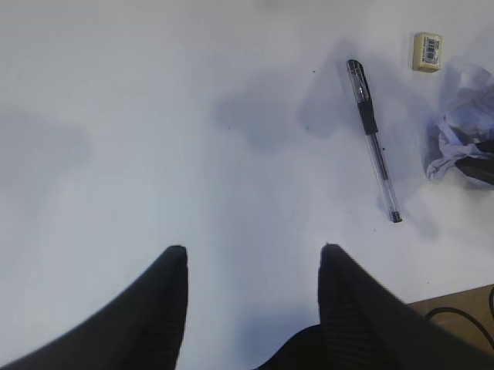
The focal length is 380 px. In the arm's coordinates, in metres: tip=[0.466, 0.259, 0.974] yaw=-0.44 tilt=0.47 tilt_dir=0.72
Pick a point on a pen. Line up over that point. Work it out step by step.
Pen: at (372, 139)
Spot straight below the gripper: (202, 224)
Offset right in the image ≈ 0.152 m
Offset up in the image ≈ 0.076 m
Image right, in the arm's axes = (cos(yaw), sin(yaw)) = (cos(-0.44), sin(-0.44)) = (0.905, -0.426)
Image up, in the arm's axes = (-sin(yaw), cos(yaw)) = (0.426, 0.905)
Move = offset right × image right + offset up × image up = 0.152 × (0.905, -0.426) + 0.076 × (0.426, 0.905) = (0.170, 0.004) m
Goal = tip + move = (0.466, 0.259) + (0.170, 0.004) = (0.636, 0.263) m
Distance to move = √(0.170² + 0.004²) = 0.170 m
Lined up to begin with (within 0.02 m)? 0.170 ≥ 0.02, so no
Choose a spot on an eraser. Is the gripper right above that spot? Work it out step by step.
Eraser: at (428, 52)
Spot straight below the gripper: (202, 224)
Offset right in the image ≈ 0.203 m
Offset up in the image ≈ 0.156 m
Image right, in the arm's axes = (cos(yaw), sin(yaw)) = (cos(-0.44), sin(-0.44)) = (0.905, -0.426)
Image up, in the arm's axes = (-sin(yaw), cos(yaw)) = (0.426, 0.905)
Move = offset right × image right + offset up × image up = 0.203 × (0.905, -0.426) + 0.156 × (0.426, 0.905) = (0.250, 0.055) m
Goal = tip + move = (0.466, 0.259) + (0.250, 0.055) = (0.716, 0.314) m
Distance to move = √(0.250² + 0.055²) = 0.256 m
Lined up (within 0.02 m)? 0.256 ≥ 0.02, so no
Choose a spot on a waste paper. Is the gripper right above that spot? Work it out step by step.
Waste paper: at (463, 131)
Spot straight below the gripper: (202, 224)
Offset right in the image ≈ 0.227 m
Offset up in the image ≈ 0.082 m
Image right, in the arm's axes = (cos(yaw), sin(yaw)) = (cos(-0.44), sin(-0.44)) = (0.905, -0.426)
Image up, in the arm's axes = (-sin(yaw), cos(yaw)) = (0.426, 0.905)
Move = offset right × image right + offset up × image up = 0.227 × (0.905, -0.426) + 0.082 × (0.426, 0.905) = (0.240, -0.022) m
Goal = tip + move = (0.466, 0.259) + (0.240, -0.022) = (0.706, 0.237) m
Distance to move = √(0.240² + (-0.022)²) = 0.241 m
Lined up (within 0.02 m)? 0.241 ≥ 0.02, so no
